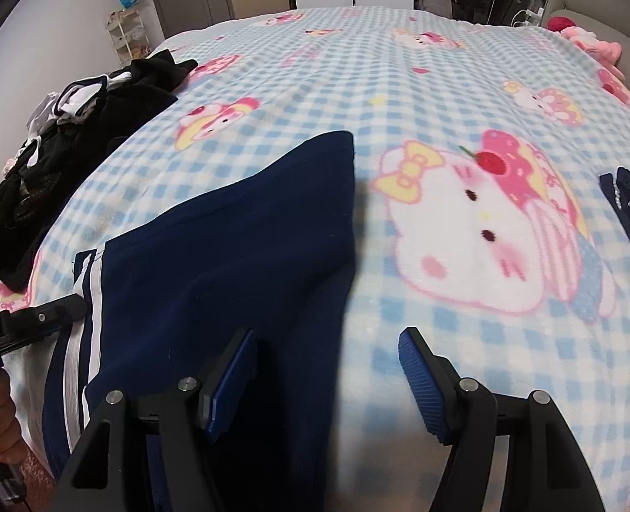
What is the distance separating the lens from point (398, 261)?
15.2 cm

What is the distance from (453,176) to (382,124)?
0.294ft

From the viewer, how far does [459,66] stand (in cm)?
34.1

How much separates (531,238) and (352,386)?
15.9 cm

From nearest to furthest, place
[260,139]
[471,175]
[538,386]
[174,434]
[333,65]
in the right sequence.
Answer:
[174,434], [538,386], [471,175], [260,139], [333,65]

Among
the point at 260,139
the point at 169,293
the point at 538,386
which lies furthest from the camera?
the point at 260,139

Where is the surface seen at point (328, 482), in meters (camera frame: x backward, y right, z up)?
(-0.087, 0.005, -0.100)

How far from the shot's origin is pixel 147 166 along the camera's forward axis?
9.39 inches

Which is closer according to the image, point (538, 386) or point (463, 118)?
point (538, 386)

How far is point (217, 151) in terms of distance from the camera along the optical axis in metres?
0.23

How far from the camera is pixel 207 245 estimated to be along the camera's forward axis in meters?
0.15

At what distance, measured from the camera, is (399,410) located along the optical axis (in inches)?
4.00

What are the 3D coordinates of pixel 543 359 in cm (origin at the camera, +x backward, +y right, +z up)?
(-9.8, 12.4, -5.6)

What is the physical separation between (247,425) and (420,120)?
11.26 inches

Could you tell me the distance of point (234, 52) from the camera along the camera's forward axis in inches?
20.19

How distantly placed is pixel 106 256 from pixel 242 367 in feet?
0.52

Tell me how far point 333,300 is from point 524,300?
4.61 inches

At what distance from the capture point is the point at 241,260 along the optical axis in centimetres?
14.4

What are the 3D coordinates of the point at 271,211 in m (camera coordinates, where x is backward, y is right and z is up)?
(-0.161, -0.027, 0.027)

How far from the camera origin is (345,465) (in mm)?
91

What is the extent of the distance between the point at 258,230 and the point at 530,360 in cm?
17.3

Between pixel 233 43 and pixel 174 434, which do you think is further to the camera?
pixel 233 43

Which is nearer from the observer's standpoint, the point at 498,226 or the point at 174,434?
the point at 174,434
